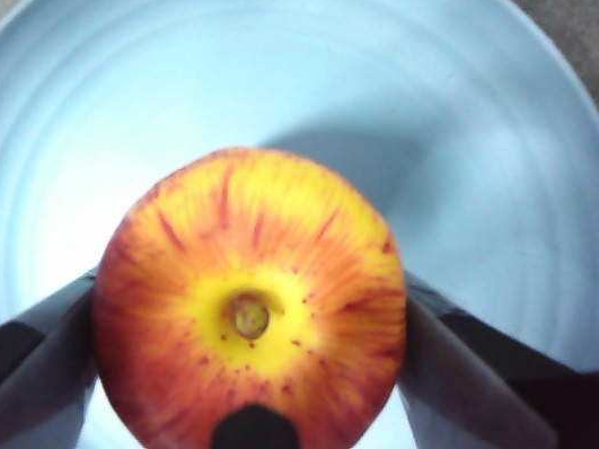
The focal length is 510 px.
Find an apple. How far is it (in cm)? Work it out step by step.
Pixel: (252, 288)
Opposite edges: (94, 298), (405, 298)
Size in pixels = 405 - 94 = 311 px
Actual size ≈ 6.1 cm
Depth = focal length × actual size / size in pixels = 510 × 6.1 / 311 = 10.0 cm
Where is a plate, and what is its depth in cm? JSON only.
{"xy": [324, 37], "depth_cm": 15.9}
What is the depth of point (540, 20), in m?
0.154
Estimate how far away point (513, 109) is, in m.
0.151
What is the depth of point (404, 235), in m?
0.154
